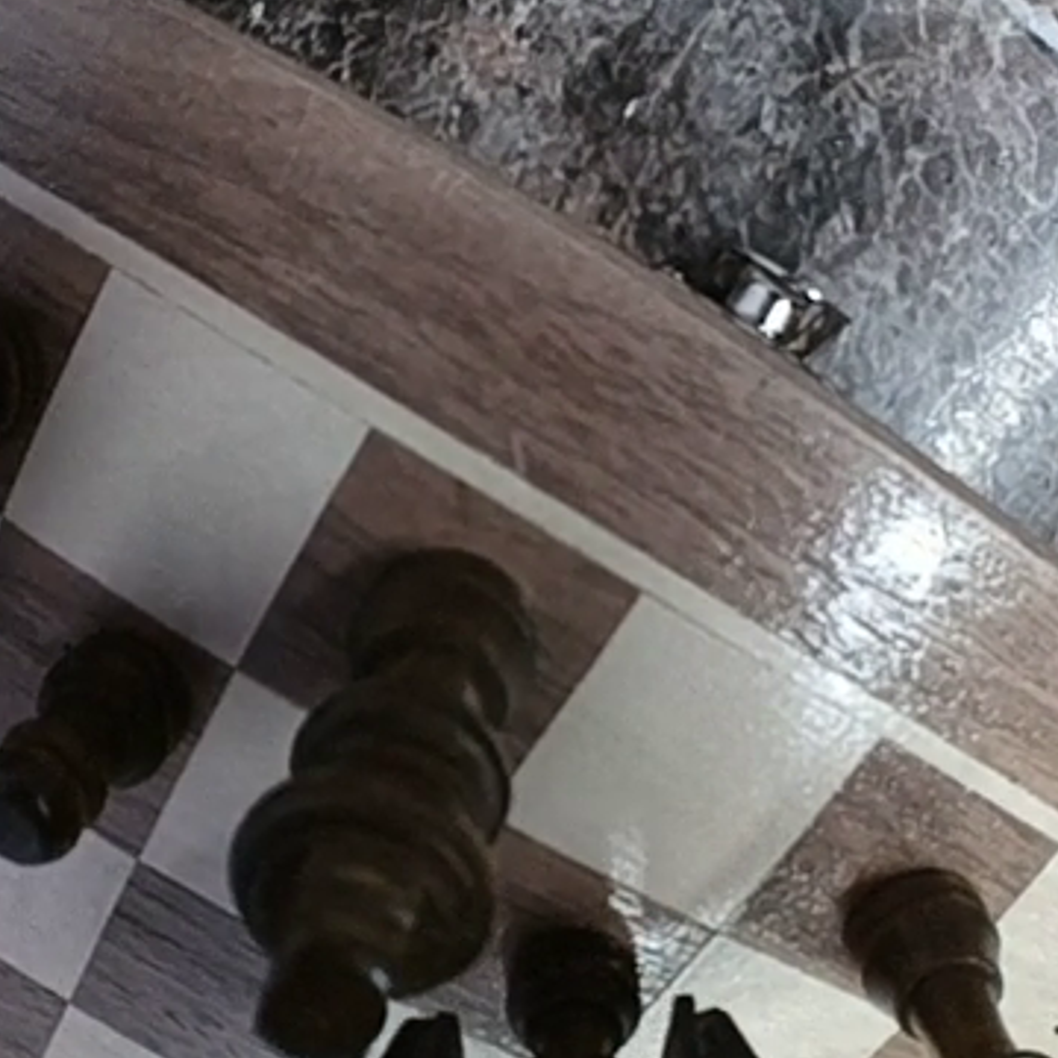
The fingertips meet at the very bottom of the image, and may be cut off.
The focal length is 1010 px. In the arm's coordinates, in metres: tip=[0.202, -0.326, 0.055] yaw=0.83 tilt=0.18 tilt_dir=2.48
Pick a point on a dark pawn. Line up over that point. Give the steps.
Dark pawn: at (574, 1033)
Where the gripper would land: (566, 1055)
Offset right in the image: about 0.001 m
Offset up in the image: about 0.001 m
Image right, in the arm's axes = (cos(yaw), sin(yaw)) = (cos(0.83), sin(0.83)) = (0.675, 0.738)
Image up, in the arm's axes = (-sin(yaw), cos(yaw)) = (-0.738, 0.675)
Move = offset right * image right + offset up * image up = 0.001 * (0.675, 0.738) + 0.001 * (-0.738, 0.675) = (0.000, 0.001) m
Goal = tip + move = (0.202, -0.326) + (0.000, 0.001) = (0.202, -0.325) m
Distance to move = sqrt(0.000^2 + 0.001^2) = 0.001 m
Already lined up (within 0.02 m)? 0.001 < 0.02, so yes
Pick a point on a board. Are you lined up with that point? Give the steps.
Board: at (598, 401)
Where the gripper would land: (566, 1055)
Offset right in the image: about 0.004 m
Offset up in the image: about 0.063 m
Image right, in the arm's axes = (cos(yaw), sin(yaw)) = (cos(0.83), sin(0.83)) = (0.675, 0.738)
Image up, in the arm's axes = (-sin(yaw), cos(yaw)) = (-0.738, 0.675)
Move = offset right * image right + offset up * image up = 0.004 * (0.675, 0.738) + 0.063 * (-0.738, 0.675) = (-0.044, 0.045) m
Goal = tip + move = (0.202, -0.326) + (-0.044, 0.045) = (0.158, -0.281) m
Distance to move = sqrt((-0.044)^2 + 0.045^2) = 0.063 m
Lined up (within 0.02 m)? 0.063 >= 0.02, so no
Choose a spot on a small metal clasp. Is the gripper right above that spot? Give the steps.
Small metal clasp: at (774, 304)
Where the gripper would land: (566, 1055)
Offset right in the image: about 0.022 m
Offset up in the image: about 0.072 m
Image right, in the arm's axes = (cos(yaw), sin(yaw)) = (cos(0.83), sin(0.83)) = (0.675, 0.738)
Image up, in the arm's axes = (-sin(yaw), cos(yaw)) = (-0.738, 0.675)
Move = offset right * image right + offset up * image up = 0.022 * (0.675, 0.738) + 0.072 * (-0.738, 0.675) = (-0.038, 0.065) m
Goal = tip + move = (0.202, -0.326) + (-0.038, 0.065) = (0.164, -0.261) m
Distance to move = sqrt((-0.038)^2 + 0.065^2) = 0.075 m
Lined up (within 0.02 m)? 0.075 >= 0.02, so no
